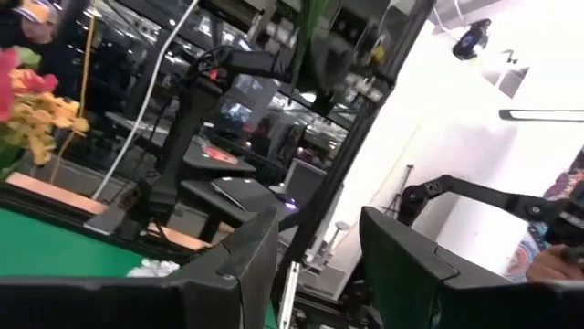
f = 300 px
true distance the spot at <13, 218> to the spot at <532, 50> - 382 centimeters
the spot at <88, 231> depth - 61 centimeters
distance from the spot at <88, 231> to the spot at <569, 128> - 364 centimeters
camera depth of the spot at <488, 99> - 307 centimeters
